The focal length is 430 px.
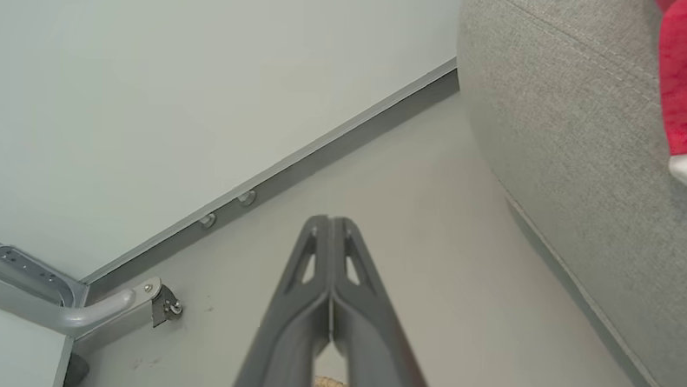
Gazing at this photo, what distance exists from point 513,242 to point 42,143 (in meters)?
0.70

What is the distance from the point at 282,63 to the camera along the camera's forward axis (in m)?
0.64

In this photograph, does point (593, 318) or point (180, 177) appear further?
point (180, 177)

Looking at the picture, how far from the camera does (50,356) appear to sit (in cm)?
68.5

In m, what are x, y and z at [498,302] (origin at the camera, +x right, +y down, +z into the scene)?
(0.180, 0.127, 0.509)

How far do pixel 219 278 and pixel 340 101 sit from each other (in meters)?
0.38

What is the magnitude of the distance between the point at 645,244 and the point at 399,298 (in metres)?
0.38

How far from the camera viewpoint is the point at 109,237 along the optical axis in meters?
0.78

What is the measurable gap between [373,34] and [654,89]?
0.48 m

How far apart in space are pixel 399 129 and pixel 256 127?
0.836 feet

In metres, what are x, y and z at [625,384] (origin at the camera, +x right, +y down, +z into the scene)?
(0.263, 0.178, 0.407)

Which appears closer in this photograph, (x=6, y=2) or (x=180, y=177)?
(x=6, y=2)

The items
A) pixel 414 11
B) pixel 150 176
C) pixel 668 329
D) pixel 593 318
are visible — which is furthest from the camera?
pixel 150 176

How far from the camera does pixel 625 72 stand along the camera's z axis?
0.716 ft

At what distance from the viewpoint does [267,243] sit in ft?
2.50

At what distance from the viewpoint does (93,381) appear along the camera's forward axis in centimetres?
76.2

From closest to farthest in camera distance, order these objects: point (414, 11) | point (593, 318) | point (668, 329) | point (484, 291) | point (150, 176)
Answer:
point (668, 329) < point (593, 318) < point (484, 291) < point (414, 11) < point (150, 176)

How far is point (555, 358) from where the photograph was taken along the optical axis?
0.45 m

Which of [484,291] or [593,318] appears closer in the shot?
[593,318]

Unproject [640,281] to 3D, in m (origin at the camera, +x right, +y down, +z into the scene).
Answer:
(0.158, 0.047, 0.234)

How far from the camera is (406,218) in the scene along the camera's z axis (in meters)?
0.65

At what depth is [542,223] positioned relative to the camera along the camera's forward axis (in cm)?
36.5
